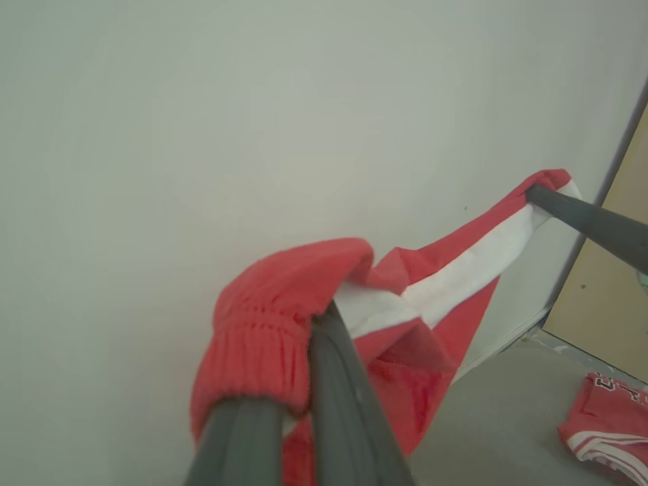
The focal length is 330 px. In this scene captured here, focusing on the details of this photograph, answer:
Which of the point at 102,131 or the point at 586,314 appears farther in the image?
the point at 586,314

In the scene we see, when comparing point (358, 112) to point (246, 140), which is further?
point (358, 112)

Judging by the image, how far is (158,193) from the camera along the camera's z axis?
227mm

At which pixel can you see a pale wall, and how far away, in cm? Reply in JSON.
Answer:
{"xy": [119, 169], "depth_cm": 20.4}

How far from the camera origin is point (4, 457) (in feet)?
0.65

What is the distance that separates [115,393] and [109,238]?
0.14 metres

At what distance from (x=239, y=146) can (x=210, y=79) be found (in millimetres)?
52

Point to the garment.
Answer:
[443, 276]

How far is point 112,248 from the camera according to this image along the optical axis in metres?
0.21

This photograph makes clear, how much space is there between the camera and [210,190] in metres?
0.26

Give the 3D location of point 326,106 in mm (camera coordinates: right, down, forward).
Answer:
(2, -127, 310)

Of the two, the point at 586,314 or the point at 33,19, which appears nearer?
the point at 33,19

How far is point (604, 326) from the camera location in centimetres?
108.4

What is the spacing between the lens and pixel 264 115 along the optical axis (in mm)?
269

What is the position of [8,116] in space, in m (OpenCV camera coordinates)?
(-0.172, -0.071, 0.157)

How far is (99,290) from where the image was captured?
21.6 cm

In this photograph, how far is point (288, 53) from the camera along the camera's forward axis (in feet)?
0.87

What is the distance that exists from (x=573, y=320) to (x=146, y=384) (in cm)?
130.2
